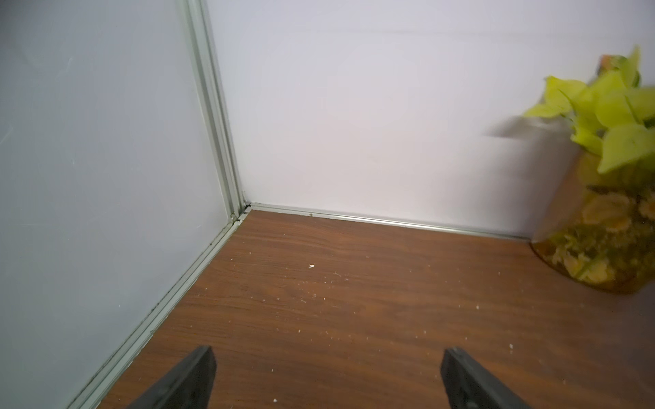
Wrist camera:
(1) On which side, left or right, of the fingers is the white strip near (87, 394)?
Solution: Left.
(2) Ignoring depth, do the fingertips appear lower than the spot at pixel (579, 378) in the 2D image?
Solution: No.
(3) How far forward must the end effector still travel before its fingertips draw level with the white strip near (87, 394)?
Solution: ~7.5 centimeters.
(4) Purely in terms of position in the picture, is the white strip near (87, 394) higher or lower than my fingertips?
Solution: Lower.
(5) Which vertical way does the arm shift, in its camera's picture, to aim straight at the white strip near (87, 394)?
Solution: Down.
